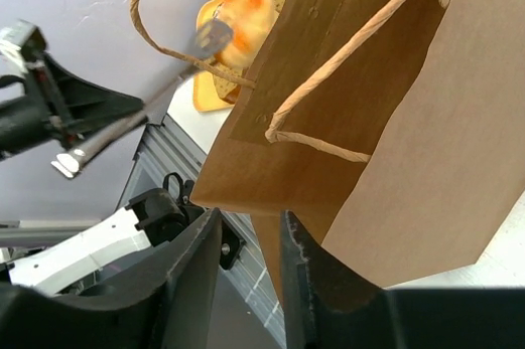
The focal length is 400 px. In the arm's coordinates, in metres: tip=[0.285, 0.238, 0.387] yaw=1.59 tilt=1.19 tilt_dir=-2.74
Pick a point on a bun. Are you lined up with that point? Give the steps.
Bun: pixel (246, 21)
Going straight down, the gripper lands at: (365, 222)
Gap right in the picture ≈ -0.228 m
Gap up in the picture ≈ 0.260 m
Picture right, in the arm's axes = (cos(yaw), sin(yaw)) = (cos(1.59), sin(1.59)) = (-0.019, 1.000)
Picture up, in the arm's axes = (-sin(yaw), cos(yaw)) = (-1.000, -0.019)
Move = gap right * picture right + gap up * picture up = -0.228 * (-0.019, 1.000) + 0.260 * (-1.000, -0.019) = (-0.256, -0.233) m
Target = tip + move = (0.285, 0.238) + (-0.256, -0.233) = (0.029, 0.005) m
Length of the move = sqrt((-0.256)^2 + (-0.233)^2) = 0.346 m
Lined up (within 0.02 m)? 0.346 >= 0.02, so no
